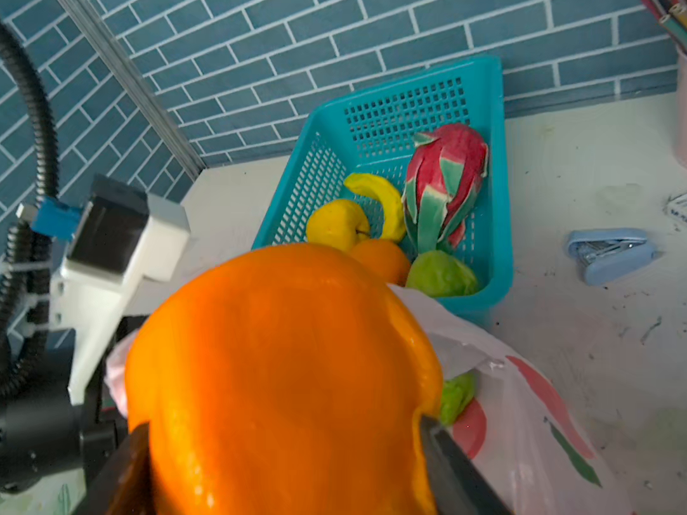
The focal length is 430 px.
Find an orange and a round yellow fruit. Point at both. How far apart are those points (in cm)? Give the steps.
Orange: at (285, 382), depth ≈ 7.8 cm
Round yellow fruit: at (336, 226), depth ≈ 50.2 cm
Difference in the image plane ≈ 6.4 cm
Depth difference = 50.2 - 7.8 = 42.4 cm
Total distance = sqrt(difference in the image plane^2 + depth difference^2) = sqrt(6.4^2 + 42.4^2) = 42.9 cm
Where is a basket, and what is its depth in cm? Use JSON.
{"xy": [357, 137], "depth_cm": 65.5}
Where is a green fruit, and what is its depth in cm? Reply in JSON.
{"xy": [442, 277], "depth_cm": 37.8}
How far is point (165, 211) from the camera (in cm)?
18.7
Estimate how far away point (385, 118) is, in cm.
62.2
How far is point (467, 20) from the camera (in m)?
0.57
